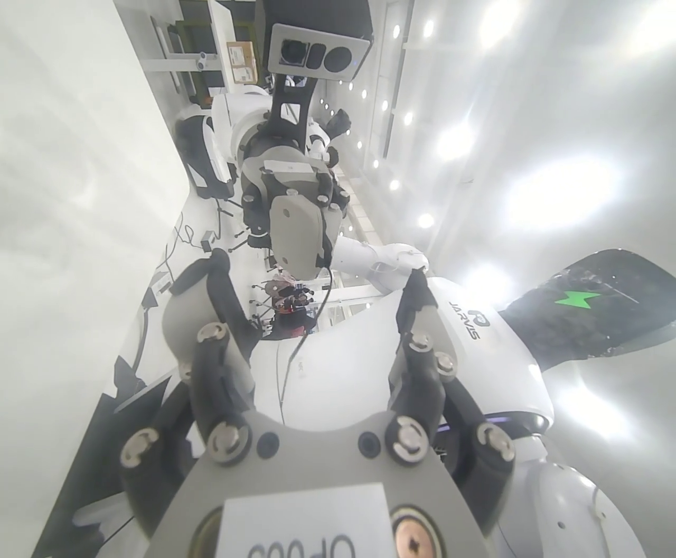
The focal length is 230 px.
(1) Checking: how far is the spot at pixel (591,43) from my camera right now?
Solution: 230.1 cm
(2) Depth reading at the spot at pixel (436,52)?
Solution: 385.7 cm
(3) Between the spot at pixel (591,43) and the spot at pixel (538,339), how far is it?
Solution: 376.3 cm
